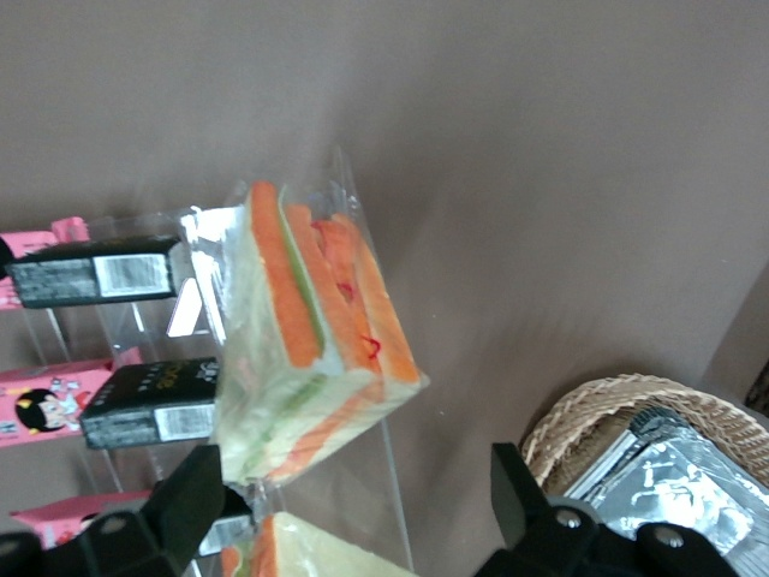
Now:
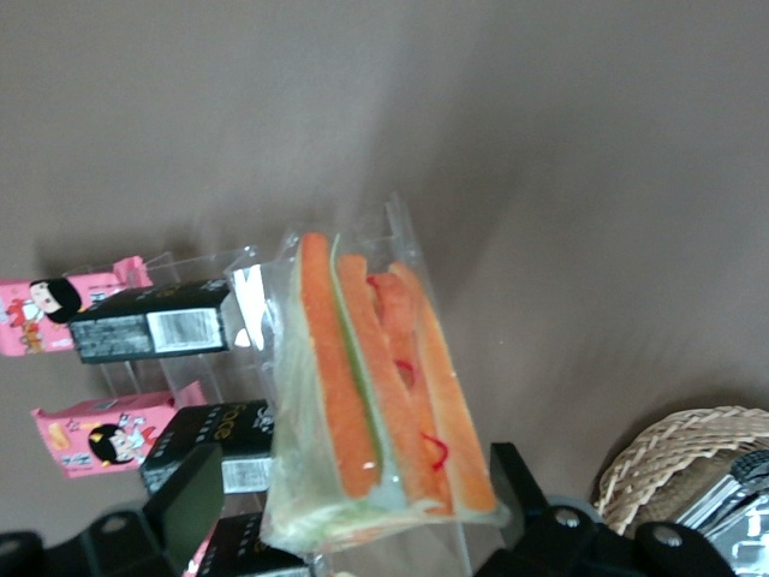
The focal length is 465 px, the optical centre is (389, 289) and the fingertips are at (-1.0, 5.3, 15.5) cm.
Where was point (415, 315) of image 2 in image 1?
[354, 251]
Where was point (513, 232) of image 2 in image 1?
[446, 214]
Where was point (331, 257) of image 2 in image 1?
[279, 201]
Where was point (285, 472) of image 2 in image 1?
[234, 377]
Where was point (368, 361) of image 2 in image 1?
[312, 278]
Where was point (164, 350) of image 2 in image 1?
[110, 294]
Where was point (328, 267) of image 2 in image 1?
[277, 208]
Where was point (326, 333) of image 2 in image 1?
[275, 256]
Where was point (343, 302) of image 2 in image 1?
[290, 234]
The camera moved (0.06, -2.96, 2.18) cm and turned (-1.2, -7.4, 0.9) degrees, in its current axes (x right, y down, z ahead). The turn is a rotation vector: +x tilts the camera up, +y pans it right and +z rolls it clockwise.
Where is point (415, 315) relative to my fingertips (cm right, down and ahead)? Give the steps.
In image 1: (354, 251)
Lens distortion: small
Corrected for the turn = (354, 251) rotated by (1.2, 7.4, -0.9) degrees = (413, 241)
Shift in y = 241 - 315 = -74 px
Pixels from centre = 241 - 289 = -48 px
Depth = (focal length * move down - pixels from centre * move ahead) / shift = (465 * (-2.96) - (-48) * 2.18) / (-74) = (-1376.4 - (-104.64)) / (-74) = -1271.76 / (-74) = 17.2 cm
Right of the camera = (x - centre x) * depth / focal length = (415 - 389) * 17.2 / 465 = 1.0 cm
Down from the camera = (y - centre y) * depth / focal length = (315 - 289) * 17.2 / 465 = 1.0 cm
Offset = (right, down, depth) - fingertips = (1.0, 1.0, 17.2) - (-1.0, 5.3, 15.5) = (2.0, -4.3, 1.7) cm
Between the fingers? no
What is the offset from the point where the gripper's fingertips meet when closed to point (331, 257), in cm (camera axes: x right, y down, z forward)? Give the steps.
In image 1: (279, 201)
Lens distortion: small
Corrected for the turn = (279, 201) rotated by (1.2, 7.4, -0.9) degrees = (339, 194)
Shift in y = 194 - 257 = -63 px
Pixels from centre = 194 - 289 = -95 px
Depth = (focal length * move down - pixels from centre * move ahead) / shift = (465 * (-2.96) - (-95) * 2.18) / (-63) = (-1376.4 - (-207.1)) / (-63) = -1169.3 / (-63) = 18.6 cm
Right of the camera = (x - centre x) * depth / focal length = (331 - 389) * 18.6 / 465 = -2.3 cm
Down from the camera = (y - centre y) * depth / focal length = (257 - 289) * 18.6 / 465 = -1.3 cm
Offset = (right, down, depth) - fingertips = (-2.3, -1.3, 18.6) - (-1.0, 5.3, 15.5) = (-1.3, -6.6, 3.1) cm
Between the fingers? no
